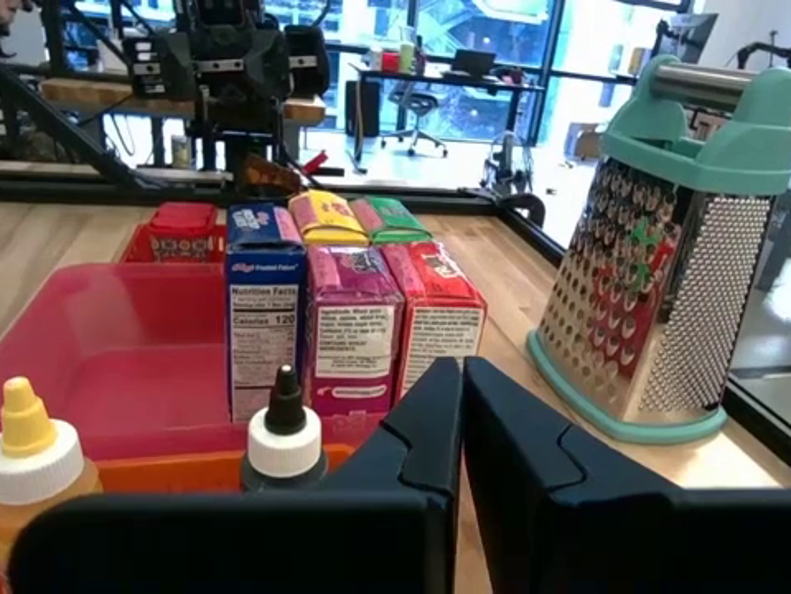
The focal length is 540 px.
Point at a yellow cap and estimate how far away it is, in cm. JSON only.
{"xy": [30, 434], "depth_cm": 16.8}
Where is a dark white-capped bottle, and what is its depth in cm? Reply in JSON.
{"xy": [285, 462], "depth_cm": 19.5}
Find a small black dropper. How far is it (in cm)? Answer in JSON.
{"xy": [285, 418], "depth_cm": 19.5}
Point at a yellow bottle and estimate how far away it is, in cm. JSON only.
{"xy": [40, 472], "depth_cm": 16.2}
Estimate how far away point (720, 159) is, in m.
0.307
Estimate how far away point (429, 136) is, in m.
4.054
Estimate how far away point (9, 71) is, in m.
0.589
